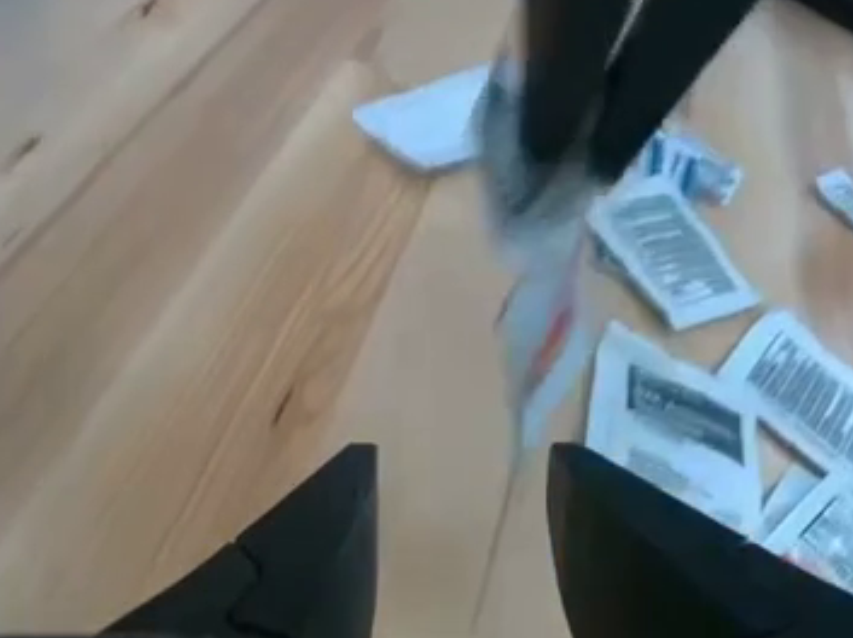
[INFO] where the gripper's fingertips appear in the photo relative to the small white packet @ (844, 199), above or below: below
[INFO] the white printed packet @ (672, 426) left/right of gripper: right
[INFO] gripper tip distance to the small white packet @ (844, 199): 309 mm
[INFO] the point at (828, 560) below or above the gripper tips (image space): below
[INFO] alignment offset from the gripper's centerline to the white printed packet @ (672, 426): 65 mm right, 38 mm down
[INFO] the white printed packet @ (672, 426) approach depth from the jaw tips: 99 mm
